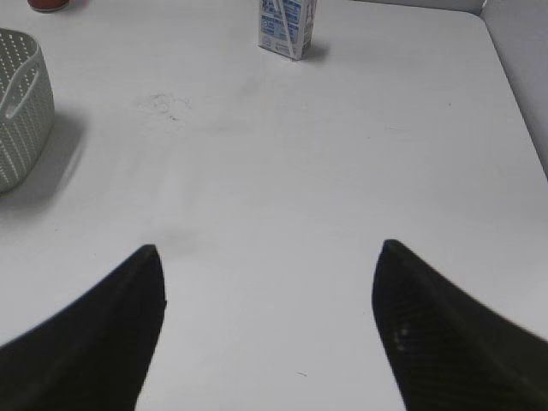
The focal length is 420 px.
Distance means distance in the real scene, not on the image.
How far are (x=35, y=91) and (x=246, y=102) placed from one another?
0.212 metres

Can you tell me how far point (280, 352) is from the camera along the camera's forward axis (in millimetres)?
314

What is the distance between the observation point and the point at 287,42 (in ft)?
1.743

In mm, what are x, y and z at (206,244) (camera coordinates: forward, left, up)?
(367, 60, -48)

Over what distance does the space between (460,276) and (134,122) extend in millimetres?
359

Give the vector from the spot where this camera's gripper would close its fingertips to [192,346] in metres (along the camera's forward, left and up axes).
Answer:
(0.191, 0.061, -0.090)

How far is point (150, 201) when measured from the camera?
15.48 inches

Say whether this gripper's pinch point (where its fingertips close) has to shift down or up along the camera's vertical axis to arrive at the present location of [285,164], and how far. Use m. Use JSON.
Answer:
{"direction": "up", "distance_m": 0.051}

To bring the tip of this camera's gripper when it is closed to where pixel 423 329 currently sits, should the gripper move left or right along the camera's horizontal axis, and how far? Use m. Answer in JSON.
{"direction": "right", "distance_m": 0.033}

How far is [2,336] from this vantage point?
12.26 inches

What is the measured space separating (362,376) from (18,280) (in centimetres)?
27.7

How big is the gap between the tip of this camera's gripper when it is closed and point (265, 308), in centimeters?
22.4

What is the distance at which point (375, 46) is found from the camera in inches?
22.60

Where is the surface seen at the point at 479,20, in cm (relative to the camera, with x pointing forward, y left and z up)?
(62.9, -30.3, 25.2)

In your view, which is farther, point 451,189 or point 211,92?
point 211,92

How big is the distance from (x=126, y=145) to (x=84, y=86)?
116mm

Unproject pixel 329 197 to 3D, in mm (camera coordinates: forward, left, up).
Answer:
(408, -52, -7)

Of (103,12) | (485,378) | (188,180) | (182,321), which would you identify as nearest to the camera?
(485,378)

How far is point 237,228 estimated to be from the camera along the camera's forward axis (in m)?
0.380

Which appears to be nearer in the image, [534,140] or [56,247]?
[56,247]

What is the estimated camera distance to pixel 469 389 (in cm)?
7.1

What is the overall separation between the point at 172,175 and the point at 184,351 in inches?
6.79

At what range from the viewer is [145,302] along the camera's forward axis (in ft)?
0.338

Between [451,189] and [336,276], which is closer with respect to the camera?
[336,276]

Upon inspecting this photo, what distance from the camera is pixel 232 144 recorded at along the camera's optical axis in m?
0.446

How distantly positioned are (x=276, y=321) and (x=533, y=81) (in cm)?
43.2

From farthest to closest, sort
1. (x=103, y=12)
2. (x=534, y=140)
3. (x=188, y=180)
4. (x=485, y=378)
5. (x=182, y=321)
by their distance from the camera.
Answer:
(x=103, y=12)
(x=534, y=140)
(x=188, y=180)
(x=182, y=321)
(x=485, y=378)
